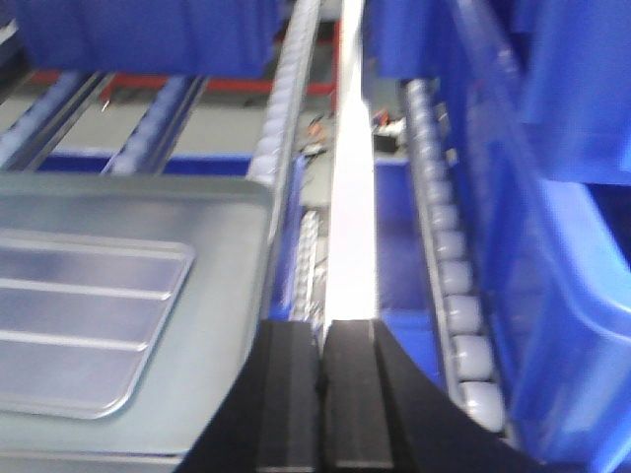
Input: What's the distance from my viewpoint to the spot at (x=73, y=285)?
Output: about 0.360 m
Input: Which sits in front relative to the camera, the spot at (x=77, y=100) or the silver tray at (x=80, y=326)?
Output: the silver tray at (x=80, y=326)
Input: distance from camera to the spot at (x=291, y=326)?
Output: about 0.105 m
